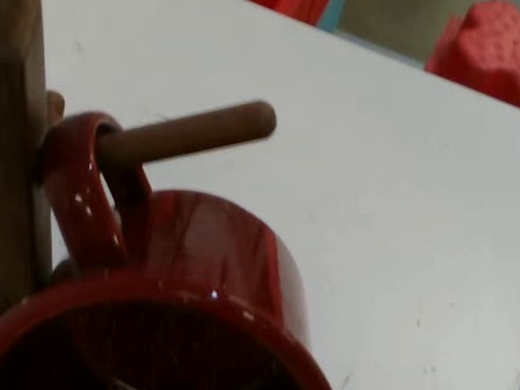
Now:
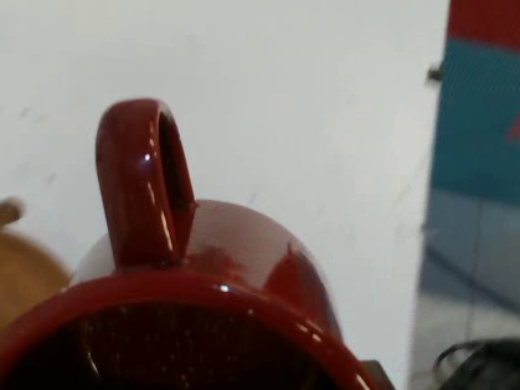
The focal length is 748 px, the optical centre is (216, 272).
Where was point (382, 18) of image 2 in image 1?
[486, 236]
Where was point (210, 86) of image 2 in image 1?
[319, 261]
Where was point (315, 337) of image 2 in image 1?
moved
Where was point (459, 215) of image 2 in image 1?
out of view
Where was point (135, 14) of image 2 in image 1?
[259, 180]
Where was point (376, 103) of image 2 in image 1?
[473, 315]
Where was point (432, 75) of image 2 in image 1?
out of view
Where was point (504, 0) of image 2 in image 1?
out of view
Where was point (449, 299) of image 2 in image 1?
out of view
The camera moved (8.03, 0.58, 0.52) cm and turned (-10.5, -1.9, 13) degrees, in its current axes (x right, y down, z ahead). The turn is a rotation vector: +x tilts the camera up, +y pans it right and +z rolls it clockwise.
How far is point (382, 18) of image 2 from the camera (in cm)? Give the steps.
In image 1: (486, 236)
Lens distortion: small
Without the rotation = (486, 236) rotated by (10.5, 1.9, -13) degrees = (492, 29)
Shift in x = 492 - 382 = 110 px
Pixels from centre = 492 - 216 = 276 px
Depth = (focal length · move right - pixels from centre · move ahead) / shift = (748 · 8.03 - 276 · 0.52) / 110 = (6006.44 - 143.52) / 110 = 5862.92 / 110 = 53.3 cm
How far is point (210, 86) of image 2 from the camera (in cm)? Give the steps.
In image 1: (319, 261)
Lens distortion: small
Without the rotation = (319, 261) rotated by (10.5, 1.9, -13) degrees = (326, 96)
Shift in x = 326 - 210 = 116 px
Pixels from centre = 326 - 216 = 110 px
Depth = (focal length · move right - pixels from centre · move ahead) / shift = (748 · 8.03 - 110 · 0.52) / 116 = (6006.44 - 57.2) / 116 = 5949.24 / 116 = 51.3 cm
